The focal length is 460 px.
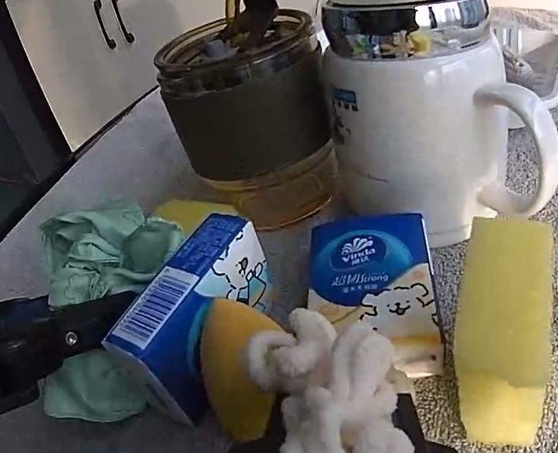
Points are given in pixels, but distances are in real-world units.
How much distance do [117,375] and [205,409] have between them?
40 millimetres

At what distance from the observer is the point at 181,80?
8.42 inches

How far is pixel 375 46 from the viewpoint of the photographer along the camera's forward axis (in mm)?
174

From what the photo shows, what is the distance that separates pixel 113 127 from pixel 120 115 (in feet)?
0.131

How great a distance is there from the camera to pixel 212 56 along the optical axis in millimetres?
217

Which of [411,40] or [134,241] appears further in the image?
[134,241]

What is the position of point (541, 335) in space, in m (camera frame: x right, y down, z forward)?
(0.064, 0.026, 0.098)

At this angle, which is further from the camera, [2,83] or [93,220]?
[2,83]

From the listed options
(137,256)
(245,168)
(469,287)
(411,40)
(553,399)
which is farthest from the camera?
(245,168)

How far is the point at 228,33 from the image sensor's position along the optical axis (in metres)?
0.240

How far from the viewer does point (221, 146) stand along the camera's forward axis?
0.230 metres

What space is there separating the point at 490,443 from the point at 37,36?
1.339m

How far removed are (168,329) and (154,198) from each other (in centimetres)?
20.2

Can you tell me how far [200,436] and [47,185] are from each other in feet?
1.285

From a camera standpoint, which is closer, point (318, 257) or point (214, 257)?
point (214, 257)

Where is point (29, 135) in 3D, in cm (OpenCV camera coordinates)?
(-75.5, -29.4, 123.4)

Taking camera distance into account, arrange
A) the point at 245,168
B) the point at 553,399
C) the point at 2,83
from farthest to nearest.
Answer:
the point at 2,83
the point at 245,168
the point at 553,399

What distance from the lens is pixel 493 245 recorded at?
0.409ft

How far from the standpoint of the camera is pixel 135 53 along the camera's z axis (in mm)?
999

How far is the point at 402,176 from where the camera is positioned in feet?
0.653

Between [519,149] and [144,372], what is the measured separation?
0.257 meters

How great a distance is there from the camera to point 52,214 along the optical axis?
15.40 inches

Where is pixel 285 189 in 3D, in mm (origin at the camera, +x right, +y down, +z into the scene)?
(3, -20, 249)
